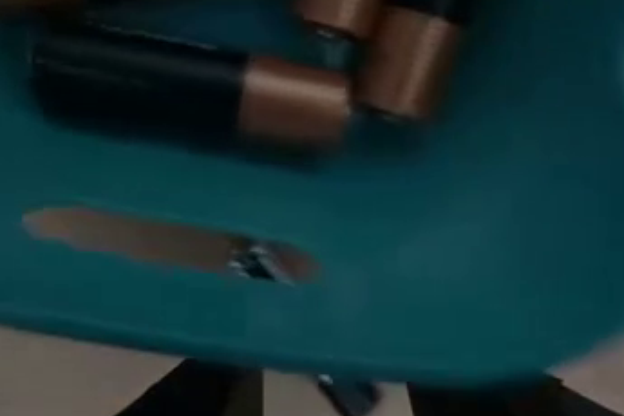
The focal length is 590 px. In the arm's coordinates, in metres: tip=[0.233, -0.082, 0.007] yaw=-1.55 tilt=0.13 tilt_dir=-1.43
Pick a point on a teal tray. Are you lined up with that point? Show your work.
Teal tray: pixel (505, 236)
Spot straight below the gripper: (320, 308)
Gap right in the picture ~ 0.016 m
Gap up in the picture ~ 0.029 m
Picture right, in the arm's axes = (cos(yaw), sin(yaw)) = (cos(-1.55), sin(-1.55)) = (0.021, -1.000)
Picture up, in the arm's axes = (-sin(yaw), cos(yaw)) = (1.000, 0.021)
Move = gap right * picture right + gap up * picture up = 0.016 * (0.021, -1.000) + 0.029 * (1.000, 0.021) = (0.029, -0.015) m
New position = tip + move = (0.233, -0.082) + (0.029, -0.015) = (0.262, -0.097) m
Length of the move = sqrt(0.029**2 + (-0.015)**2) = 0.033 m
Lined up (within 0.02 m)? 0.033 >= 0.02, so no
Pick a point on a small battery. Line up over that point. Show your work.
Small battery: pixel (413, 46)
Spot straight below the gripper: (320, 308)
Gap right in the picture ~ 0.010 m
Gap up in the picture ~ 0.052 m
Picture right, in the arm's axes = (cos(yaw), sin(yaw)) = (cos(-1.55), sin(-1.55)) = (0.021, -1.000)
Picture up, in the arm's axes = (-sin(yaw), cos(yaw)) = (1.000, 0.021)
Move = gap right * picture right + gap up * picture up = 0.010 * (0.021, -1.000) + 0.052 * (1.000, 0.021) = (0.052, -0.009) m
New position = tip + move = (0.233, -0.082) + (0.052, -0.009) = (0.285, -0.091) m
Length of the move = sqrt(0.052**2 + (-0.009)**2) = 0.053 m
Lined up before moving (within 0.02 m)? 0.053 >= 0.02, so no
